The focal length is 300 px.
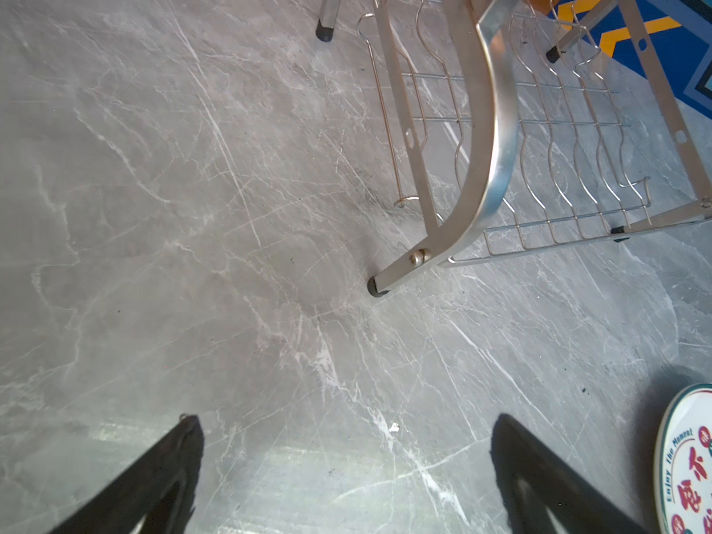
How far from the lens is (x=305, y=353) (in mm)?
211

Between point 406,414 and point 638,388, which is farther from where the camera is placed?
point 638,388

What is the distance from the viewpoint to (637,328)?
1.077 ft

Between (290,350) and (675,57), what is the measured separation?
67.9cm

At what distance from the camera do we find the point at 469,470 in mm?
232

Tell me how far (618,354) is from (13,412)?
18.68 inches

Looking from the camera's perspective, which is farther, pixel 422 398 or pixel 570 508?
pixel 422 398

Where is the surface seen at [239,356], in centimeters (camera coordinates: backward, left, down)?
(-19.7, 7.7, 5.5)

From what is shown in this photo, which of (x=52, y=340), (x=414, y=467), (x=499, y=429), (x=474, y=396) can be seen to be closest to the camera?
(x=499, y=429)

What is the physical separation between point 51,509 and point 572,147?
1.746 ft

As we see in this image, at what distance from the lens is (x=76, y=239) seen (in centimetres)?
18.1

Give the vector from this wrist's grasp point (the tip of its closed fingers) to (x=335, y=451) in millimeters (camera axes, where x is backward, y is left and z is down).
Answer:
(-109, 11, 67)

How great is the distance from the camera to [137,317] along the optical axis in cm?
18.3

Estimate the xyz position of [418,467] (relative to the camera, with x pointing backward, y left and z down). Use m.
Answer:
(-0.219, -0.045, 0.135)

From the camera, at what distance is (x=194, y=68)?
0.754 feet

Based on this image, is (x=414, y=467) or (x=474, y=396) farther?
(x=474, y=396)

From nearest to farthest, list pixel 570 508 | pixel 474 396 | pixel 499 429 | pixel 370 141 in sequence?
1. pixel 570 508
2. pixel 499 429
3. pixel 474 396
4. pixel 370 141

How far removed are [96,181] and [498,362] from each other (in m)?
0.327

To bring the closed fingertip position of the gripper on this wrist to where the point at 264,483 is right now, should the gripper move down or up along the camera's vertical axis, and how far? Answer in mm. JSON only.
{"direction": "down", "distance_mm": 76}

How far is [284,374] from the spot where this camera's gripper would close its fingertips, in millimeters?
119

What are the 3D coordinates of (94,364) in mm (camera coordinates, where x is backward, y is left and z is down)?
(-171, 152, 53)

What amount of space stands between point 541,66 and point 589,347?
322mm

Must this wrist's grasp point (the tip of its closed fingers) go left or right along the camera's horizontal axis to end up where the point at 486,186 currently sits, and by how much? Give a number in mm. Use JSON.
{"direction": "right", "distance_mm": 52}

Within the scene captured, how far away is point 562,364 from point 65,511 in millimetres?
368

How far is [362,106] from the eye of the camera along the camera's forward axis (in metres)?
0.275

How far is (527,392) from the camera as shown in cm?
26.4

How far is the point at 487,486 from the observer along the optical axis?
9.21 inches
